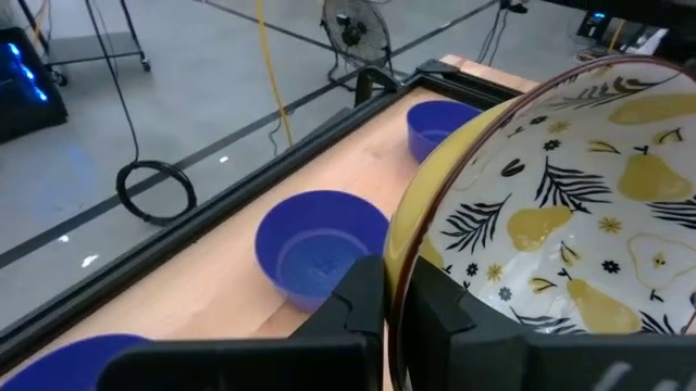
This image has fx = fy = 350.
Depth estimate for the spot at pixel (47, 197), please. Roughly is fine. Use a full sentence. The distance between the camera and the spot at pixel (47, 197) comes out to 158 centimetres.
Tell me how much more distant the spot at pixel (246, 217) is than the spot at pixel (435, 354). Roughly is fine. Use a full sentence. From the viewpoint, the spot at pixel (246, 217) is farther than the spot at pixel (435, 354) by approximately 31 centimetres.
Please tell me the depth of the spot at pixel (642, 241) as seen from the camera. Roughly is fine. Use a full sentence. The spot at pixel (642, 241) lies at roughly 13 centimetres from the camera.
Is the spot at pixel (656, 280) less than 20 centimetres out from the lens? (Y/N) Y.
Need to know the nearer one: the spot at pixel (430, 212) or the spot at pixel (82, 188). Use a full sentence. In this photo, of the spot at pixel (430, 212) and the spot at pixel (82, 188), the one closer to the camera is the spot at pixel (430, 212).
